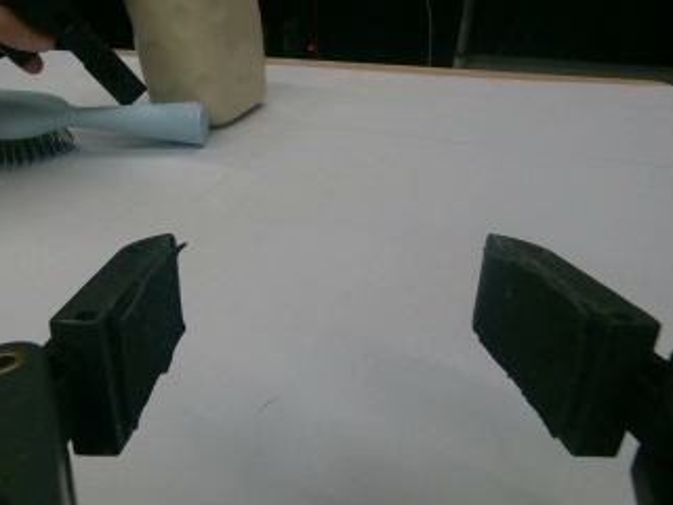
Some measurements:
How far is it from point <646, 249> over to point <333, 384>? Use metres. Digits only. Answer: 0.161
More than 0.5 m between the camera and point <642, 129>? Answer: no
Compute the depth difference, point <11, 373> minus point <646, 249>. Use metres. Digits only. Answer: -0.164
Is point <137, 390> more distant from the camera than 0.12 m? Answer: no
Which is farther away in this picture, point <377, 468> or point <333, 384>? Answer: point <333, 384>
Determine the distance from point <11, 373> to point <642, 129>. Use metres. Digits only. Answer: 0.382
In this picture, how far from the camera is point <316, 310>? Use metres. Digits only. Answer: 0.190
